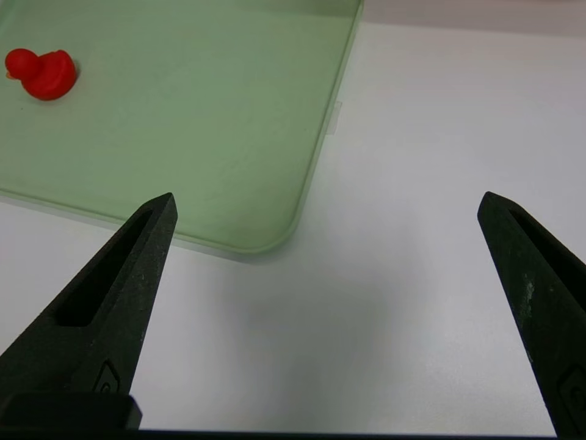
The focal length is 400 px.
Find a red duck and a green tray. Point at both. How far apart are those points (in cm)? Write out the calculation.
Red duck: at (46, 72), depth ≈ 34.6 cm
Green tray: at (189, 118), depth ≈ 32.6 cm
Difference across the image ≈ 14.0 cm
Depth difference = 34.6 - 32.6 = 2.0 cm
Straight-line distance = √(difference across the image² + depth difference²) = √(14.0² + 2.0²) = 14.1 cm
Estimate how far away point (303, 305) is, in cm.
25.6
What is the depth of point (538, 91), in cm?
28.4
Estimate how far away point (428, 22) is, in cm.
32.4
